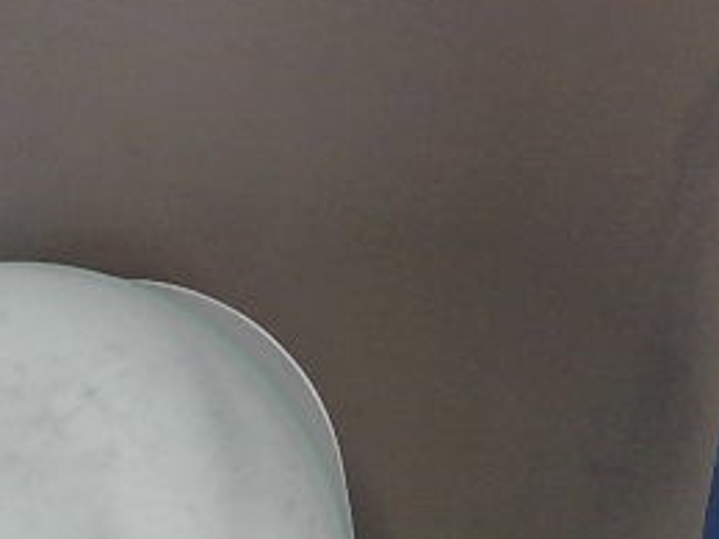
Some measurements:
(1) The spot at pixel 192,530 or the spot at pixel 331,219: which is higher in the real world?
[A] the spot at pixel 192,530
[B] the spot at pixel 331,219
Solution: A
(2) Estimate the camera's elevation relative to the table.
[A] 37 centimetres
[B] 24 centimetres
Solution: A
